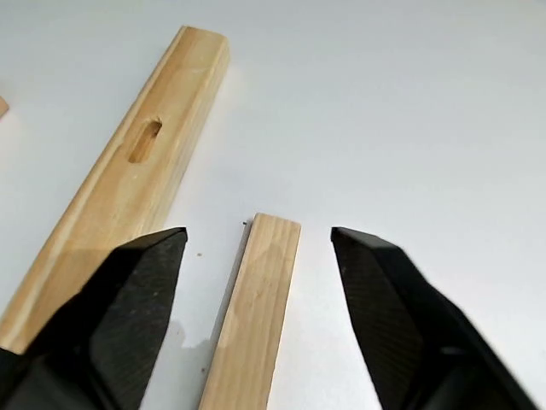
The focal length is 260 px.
From the viewpoint of this photo, the thin crossbar at pixel column 253, row 325 is 0.111 meters away.
Looking at the point at column 315, row 396 and the point at column 126, row 120, what sits nearer the lens is the point at column 315, row 396.
Measured point to point, the point at column 215, row 362 and the thin crossbar at pixel column 253, row 325 are 0.020 meters apart.
In camera coordinates, the point at column 211, row 65 has a depth of 0.167 meters.
The point at column 151, row 157 appears at a camera distance of 0.130 meters.
From the look of it, the point at column 97, row 257 is 0.108 meters from the camera.
From the viewpoint of this photo, the point at column 72, row 288 is 0.103 meters away.
The distance between the lens and the point at column 215, row 362 is 0.104 meters.
